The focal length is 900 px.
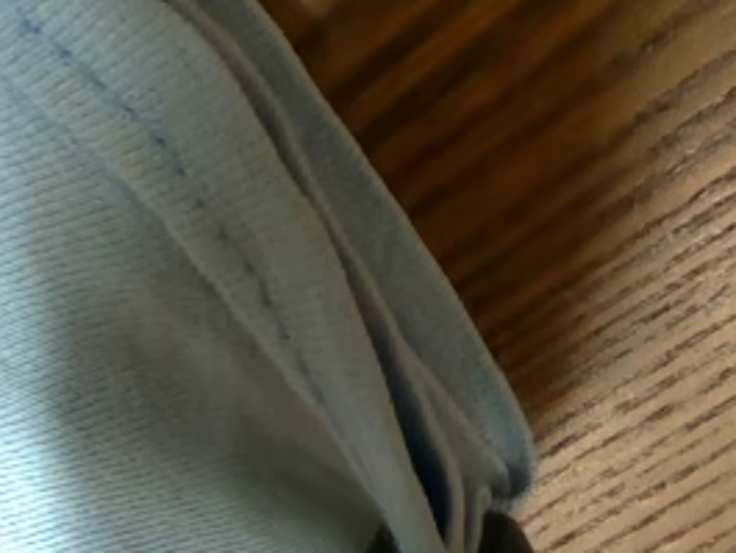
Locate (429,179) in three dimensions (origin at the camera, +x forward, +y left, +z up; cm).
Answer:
(8.1, -0.6, 0.9)

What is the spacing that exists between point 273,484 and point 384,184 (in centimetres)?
3.4

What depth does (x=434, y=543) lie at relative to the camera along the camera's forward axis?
0.083 metres

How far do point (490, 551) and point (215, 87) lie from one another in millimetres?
47

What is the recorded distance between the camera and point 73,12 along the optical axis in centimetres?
7.2

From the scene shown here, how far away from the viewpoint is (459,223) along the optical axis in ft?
0.271

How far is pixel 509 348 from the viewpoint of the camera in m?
0.089

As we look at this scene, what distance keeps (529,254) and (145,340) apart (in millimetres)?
37

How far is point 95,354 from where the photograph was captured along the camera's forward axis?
0.087 meters

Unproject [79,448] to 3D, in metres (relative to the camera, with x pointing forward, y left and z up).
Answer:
(0.092, 0.028, -0.017)

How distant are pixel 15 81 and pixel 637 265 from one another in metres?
0.057

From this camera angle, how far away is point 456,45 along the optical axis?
2.95 inches

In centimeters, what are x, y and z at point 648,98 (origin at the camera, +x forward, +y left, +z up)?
(7.5, -2.4, 1.5)

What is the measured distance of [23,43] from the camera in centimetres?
7.4

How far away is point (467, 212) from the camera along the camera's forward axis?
82 millimetres

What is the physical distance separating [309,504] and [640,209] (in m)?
0.045

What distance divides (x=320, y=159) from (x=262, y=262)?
11mm

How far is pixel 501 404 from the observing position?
0.295ft
